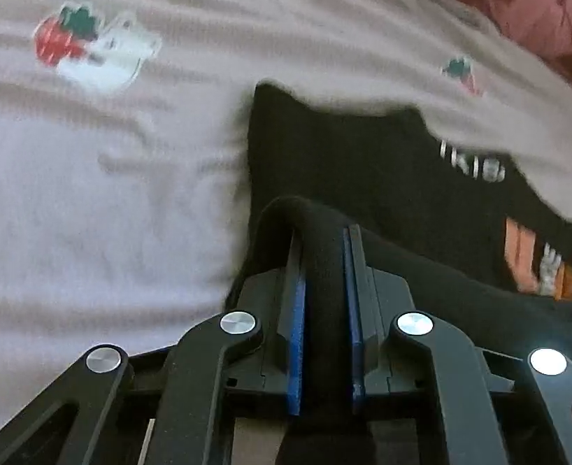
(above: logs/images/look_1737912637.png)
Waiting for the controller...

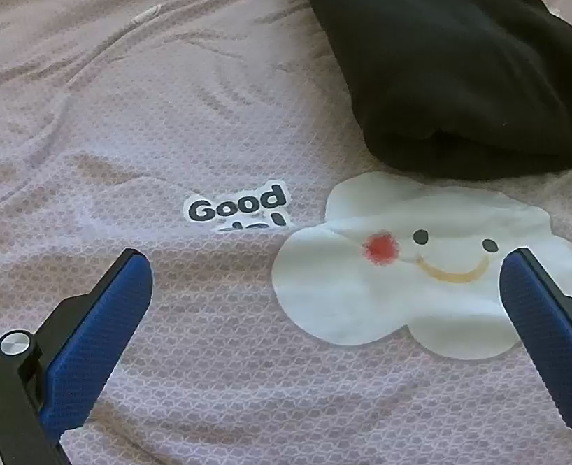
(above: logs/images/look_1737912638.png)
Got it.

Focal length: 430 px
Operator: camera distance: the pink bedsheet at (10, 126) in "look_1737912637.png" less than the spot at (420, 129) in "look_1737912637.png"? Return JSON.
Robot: {"estimate": true}
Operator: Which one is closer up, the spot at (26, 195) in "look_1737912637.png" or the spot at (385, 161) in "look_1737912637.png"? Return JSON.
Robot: {"estimate": "spot at (26, 195) in \"look_1737912637.png\""}
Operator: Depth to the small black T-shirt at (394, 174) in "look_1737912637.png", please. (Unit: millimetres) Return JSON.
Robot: {"estimate_mm": 318}
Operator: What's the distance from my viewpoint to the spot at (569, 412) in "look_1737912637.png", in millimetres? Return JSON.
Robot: {"estimate_mm": 55}
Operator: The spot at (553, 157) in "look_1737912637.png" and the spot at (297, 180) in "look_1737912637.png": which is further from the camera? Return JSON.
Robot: {"estimate": "spot at (553, 157) in \"look_1737912637.png\""}
